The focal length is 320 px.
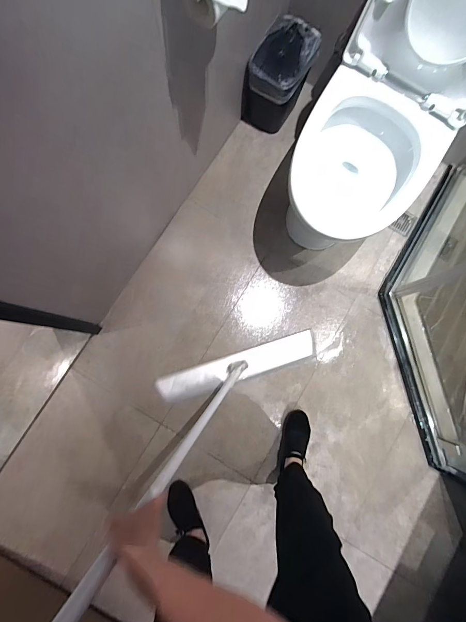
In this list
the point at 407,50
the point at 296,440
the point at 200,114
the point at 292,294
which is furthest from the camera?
the point at 292,294

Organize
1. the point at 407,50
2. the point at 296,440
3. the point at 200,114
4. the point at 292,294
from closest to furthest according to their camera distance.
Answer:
the point at 407,50 < the point at 200,114 < the point at 296,440 < the point at 292,294

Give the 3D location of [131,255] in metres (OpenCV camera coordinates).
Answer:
(-0.342, -0.187, 1.074)

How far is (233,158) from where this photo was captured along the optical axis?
124.6cm

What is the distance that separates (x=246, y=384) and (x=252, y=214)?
633 millimetres

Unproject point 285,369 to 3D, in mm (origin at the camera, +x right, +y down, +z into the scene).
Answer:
(188, 209, 1134)

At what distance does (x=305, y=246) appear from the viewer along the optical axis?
46.97 inches

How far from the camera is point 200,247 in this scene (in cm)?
118.0

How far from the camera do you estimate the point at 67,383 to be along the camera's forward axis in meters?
1.087

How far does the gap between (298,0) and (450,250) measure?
3.322ft

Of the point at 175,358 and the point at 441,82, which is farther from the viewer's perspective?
the point at 175,358

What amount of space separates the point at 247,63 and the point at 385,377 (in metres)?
1.154

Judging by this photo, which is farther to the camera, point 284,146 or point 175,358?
point 284,146

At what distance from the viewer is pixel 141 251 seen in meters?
1.116

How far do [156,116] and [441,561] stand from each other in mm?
1610

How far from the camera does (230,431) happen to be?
111.9cm

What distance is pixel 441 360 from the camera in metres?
1.159

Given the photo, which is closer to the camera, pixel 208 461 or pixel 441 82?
pixel 441 82

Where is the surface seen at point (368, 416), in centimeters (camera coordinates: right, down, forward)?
(48.0, 37.5, 113.2)

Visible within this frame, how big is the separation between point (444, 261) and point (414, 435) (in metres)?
0.650

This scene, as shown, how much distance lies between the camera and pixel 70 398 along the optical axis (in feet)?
3.540

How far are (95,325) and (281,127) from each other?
1038 millimetres

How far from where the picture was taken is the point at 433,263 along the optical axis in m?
1.207
